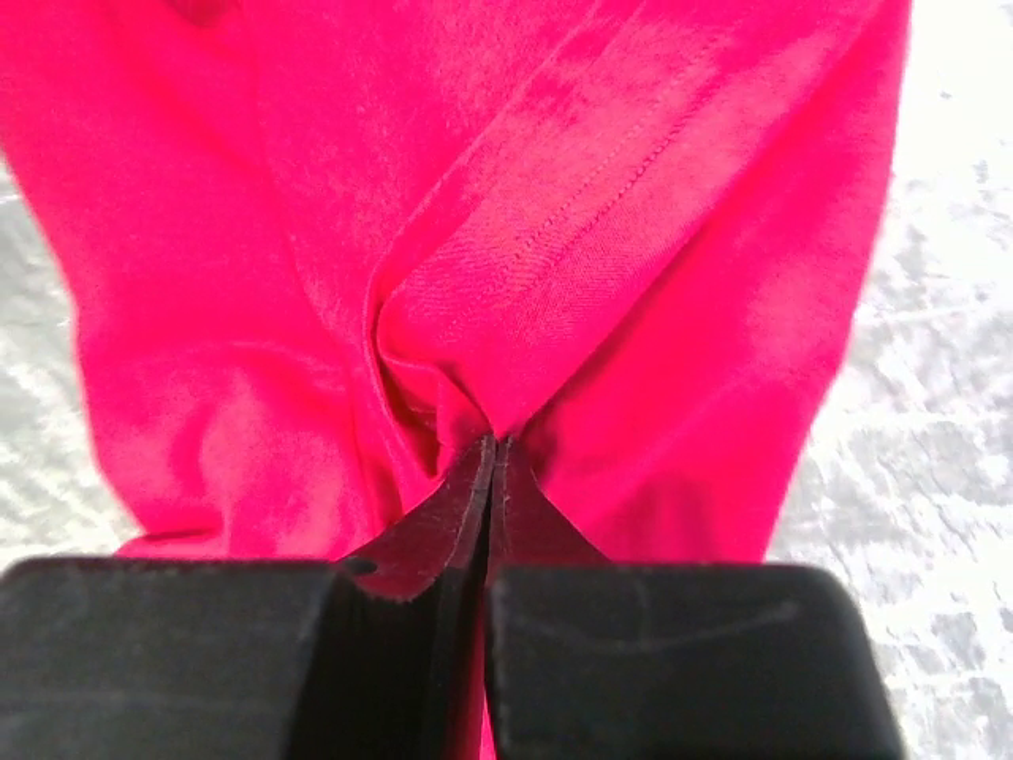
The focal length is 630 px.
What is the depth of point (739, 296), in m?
0.15
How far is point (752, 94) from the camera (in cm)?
13.3
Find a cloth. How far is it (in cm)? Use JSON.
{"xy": [364, 236], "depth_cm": 15.1}
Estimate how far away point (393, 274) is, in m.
0.15
